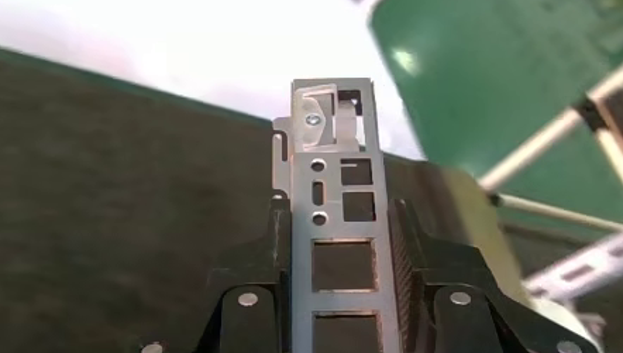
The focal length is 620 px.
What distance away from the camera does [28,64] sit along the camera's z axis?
0.292 metres

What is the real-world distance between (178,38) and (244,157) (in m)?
0.282

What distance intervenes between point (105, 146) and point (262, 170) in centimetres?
9.2

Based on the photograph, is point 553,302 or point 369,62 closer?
point 553,302

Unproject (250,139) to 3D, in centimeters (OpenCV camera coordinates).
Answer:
(-3.6, -2.1, 35.7)

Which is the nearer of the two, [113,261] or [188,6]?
[113,261]

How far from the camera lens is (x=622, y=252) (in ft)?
1.637

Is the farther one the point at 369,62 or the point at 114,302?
the point at 369,62

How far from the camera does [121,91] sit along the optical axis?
0.318 metres

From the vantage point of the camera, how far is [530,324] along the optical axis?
0.381ft

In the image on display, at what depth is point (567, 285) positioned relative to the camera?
0.520 meters

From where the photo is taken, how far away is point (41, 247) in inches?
9.57

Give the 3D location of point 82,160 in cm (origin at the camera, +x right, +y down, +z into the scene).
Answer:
(-10.4, -0.7, 27.9)

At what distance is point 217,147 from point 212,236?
0.059m

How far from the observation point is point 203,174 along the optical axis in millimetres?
318

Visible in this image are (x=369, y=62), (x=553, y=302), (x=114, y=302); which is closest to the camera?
(x=114, y=302)

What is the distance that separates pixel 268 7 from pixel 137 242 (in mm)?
483

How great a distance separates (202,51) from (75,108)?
314mm

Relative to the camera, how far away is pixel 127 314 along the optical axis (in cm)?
24.9

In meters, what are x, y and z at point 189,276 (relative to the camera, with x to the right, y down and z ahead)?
(-0.056, 0.046, 0.278)

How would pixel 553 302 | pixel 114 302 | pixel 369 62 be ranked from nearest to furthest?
pixel 114 302
pixel 553 302
pixel 369 62

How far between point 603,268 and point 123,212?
40.6cm

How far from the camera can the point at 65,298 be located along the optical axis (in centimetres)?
23.7
